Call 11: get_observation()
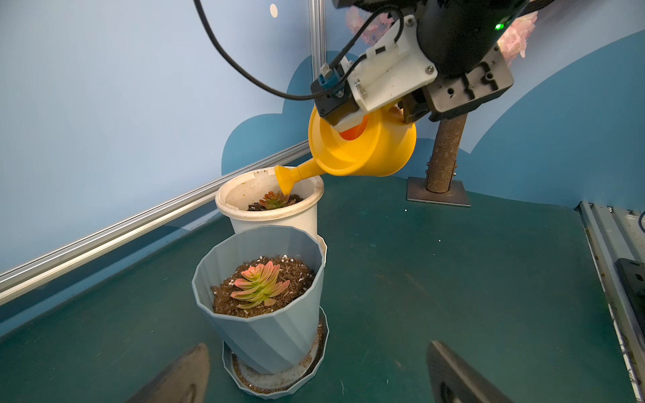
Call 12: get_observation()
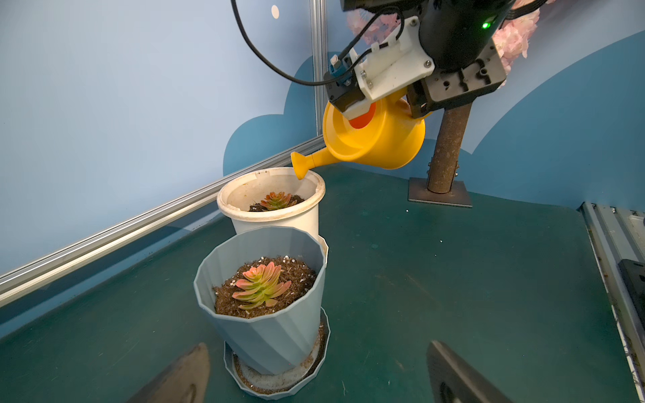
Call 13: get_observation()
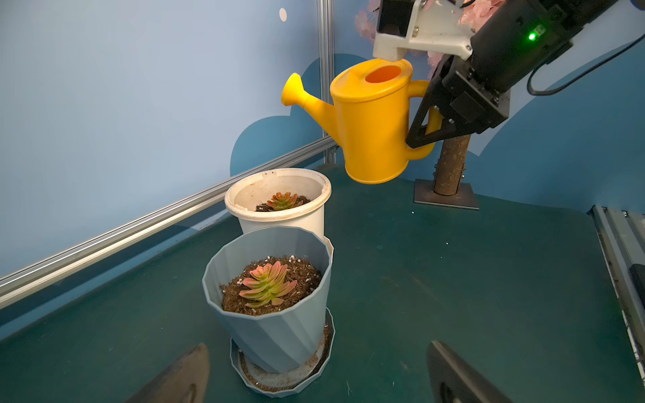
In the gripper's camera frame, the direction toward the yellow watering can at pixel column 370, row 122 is up.
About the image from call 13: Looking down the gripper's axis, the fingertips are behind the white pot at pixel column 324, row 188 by 256 millimetres.
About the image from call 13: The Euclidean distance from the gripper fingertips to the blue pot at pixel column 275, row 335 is 121 millimetres.
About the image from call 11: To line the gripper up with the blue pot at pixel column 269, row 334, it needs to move 42 millimetres left.
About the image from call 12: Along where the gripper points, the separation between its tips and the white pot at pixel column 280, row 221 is 202 millimetres.
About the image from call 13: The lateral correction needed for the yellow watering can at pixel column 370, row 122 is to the right.
